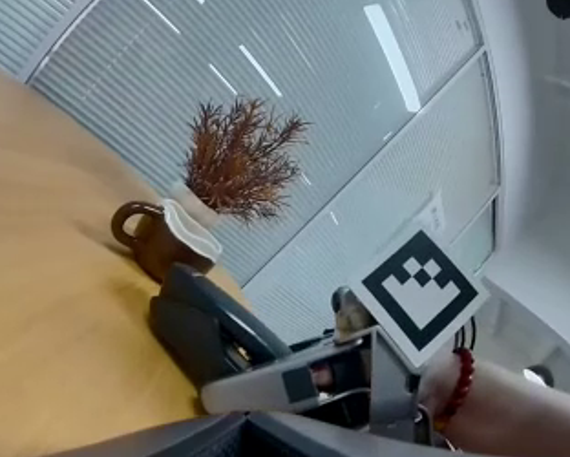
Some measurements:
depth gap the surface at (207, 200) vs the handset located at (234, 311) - 23.2 centimeters.
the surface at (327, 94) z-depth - 96.0 centimeters.
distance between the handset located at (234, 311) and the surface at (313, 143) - 91.6 centimeters.
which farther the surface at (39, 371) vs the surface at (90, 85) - The surface at (90, 85).
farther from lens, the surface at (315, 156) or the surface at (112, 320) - The surface at (315, 156).
